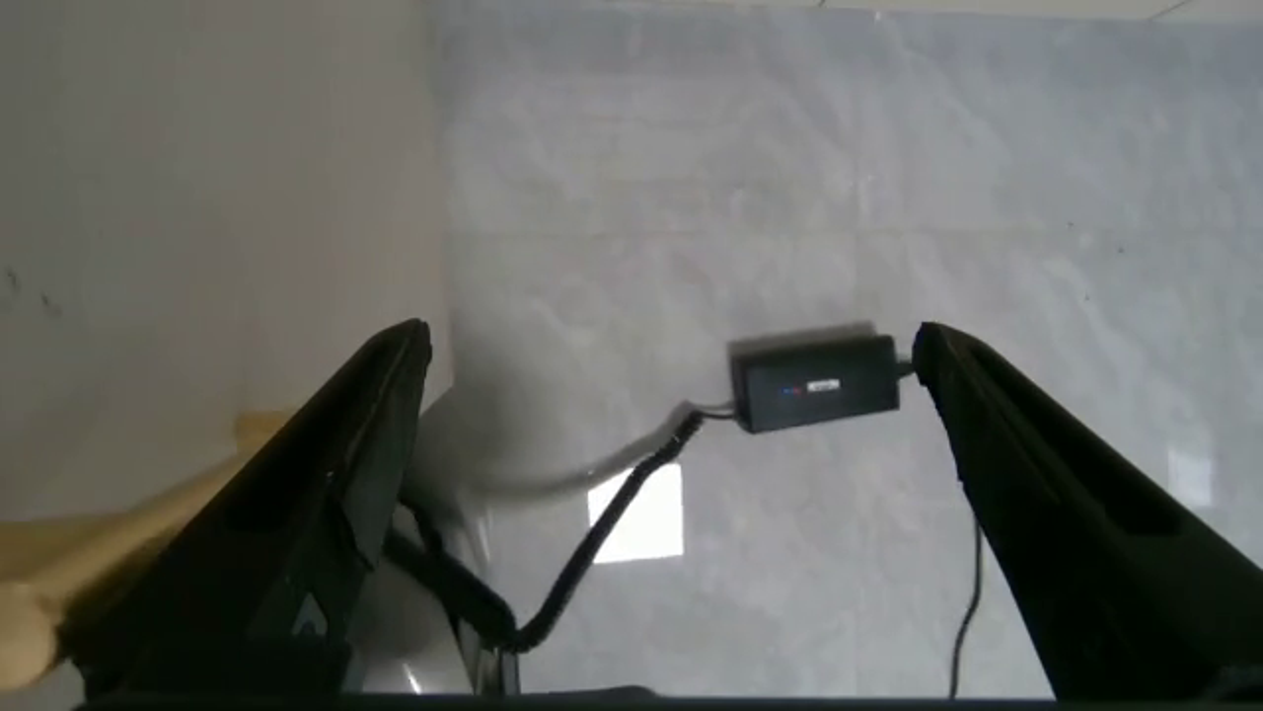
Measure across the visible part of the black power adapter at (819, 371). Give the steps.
Physical size ≈ 9.8 cm
Edges: (816, 342), (826, 419)
Size in the image = √((826 − 816)² + (419 − 342)²) = 78 px
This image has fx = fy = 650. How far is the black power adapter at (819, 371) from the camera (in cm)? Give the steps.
Distance = focal length × physical size / size in the image = 650 × 9.8 / 78 = 81.7 cm
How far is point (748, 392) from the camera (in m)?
0.801
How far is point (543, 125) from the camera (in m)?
0.780
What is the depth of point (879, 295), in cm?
88.3
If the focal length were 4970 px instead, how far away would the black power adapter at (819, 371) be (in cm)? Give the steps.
Distance = focal length × physical size / size in the image = 4970 × 9.8 / 78 = 624.4 cm
